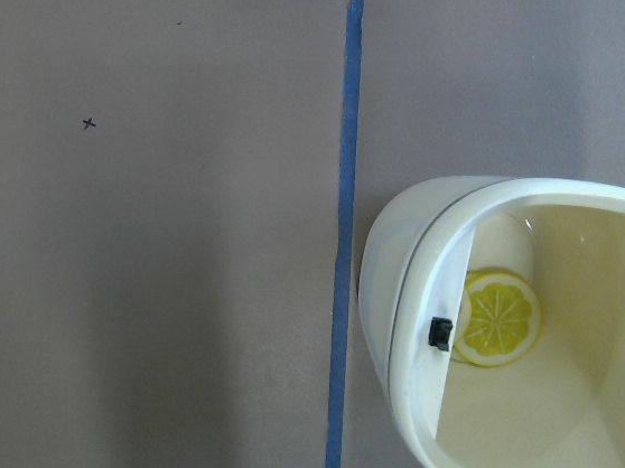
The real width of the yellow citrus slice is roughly five centimetres.
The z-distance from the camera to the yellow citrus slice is thirty-three centimetres.
